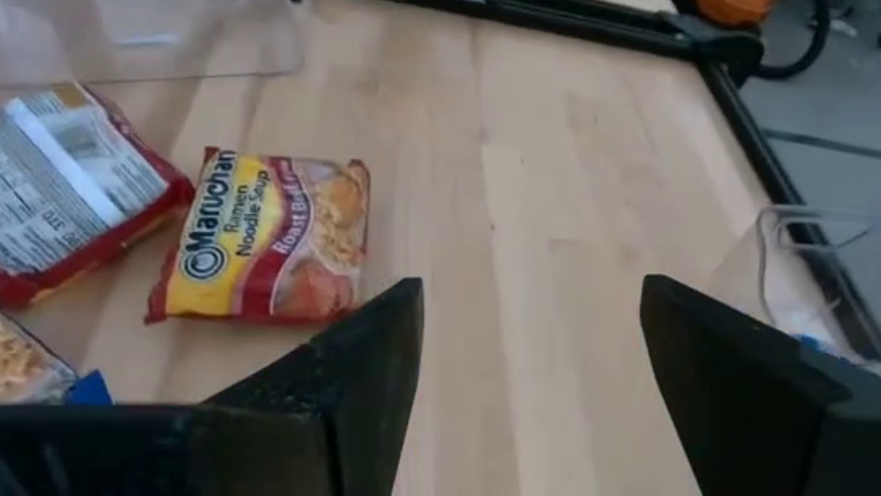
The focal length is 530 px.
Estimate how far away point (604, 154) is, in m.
0.492
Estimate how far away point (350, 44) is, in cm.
50.0
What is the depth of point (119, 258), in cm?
30.7
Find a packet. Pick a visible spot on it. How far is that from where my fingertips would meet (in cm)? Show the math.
Where the fingertips would meet: at (531, 296), depth ≈ 10.9 cm
Packet: at (263, 263), depth ≈ 28.9 cm
Forward = object depth − fingertip depth = 28.9 − 10.9 = 18.0 cm
Right of the fingertips ≈ -13.1 cm
Down from the fingertips ≈ 1.3 cm
Distance = √(forward² + right² + down²) = √(18.0² + (-13.1)² + 1.3²) = 22.3 cm
